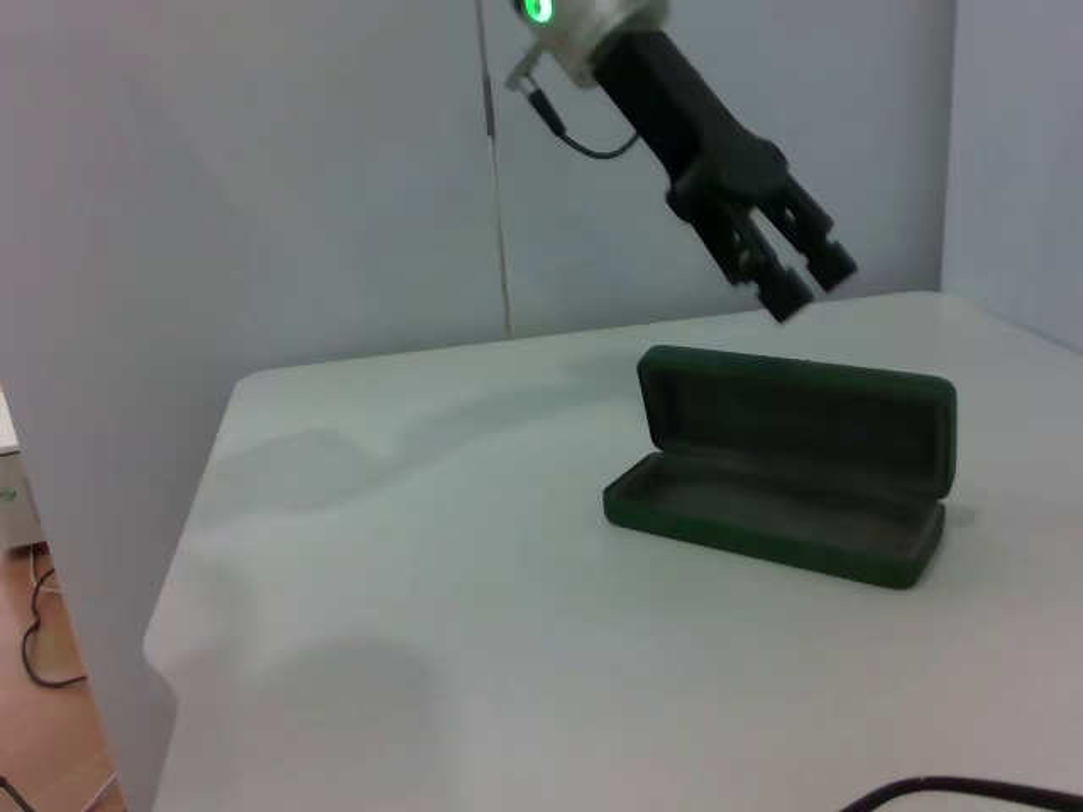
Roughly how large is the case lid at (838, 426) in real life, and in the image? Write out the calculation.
Physical size ~ 16.7 cm
Edges: (646, 404), (955, 440)
Size in pixels = sqrt((955 - 646)**2 + (440 - 404)**2) = 311 px
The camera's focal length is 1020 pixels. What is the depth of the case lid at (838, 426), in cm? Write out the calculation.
Depth = focal length * physical size / size in pixels = 1020 * 16.7 / 311 = 54.8 cm
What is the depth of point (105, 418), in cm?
79.3
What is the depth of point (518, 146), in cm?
77.3
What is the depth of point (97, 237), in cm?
73.8
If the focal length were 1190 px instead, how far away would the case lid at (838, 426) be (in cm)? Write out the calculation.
Depth = focal length * physical size / size in pixels = 1190 * 16.7 / 311 = 63.9 cm
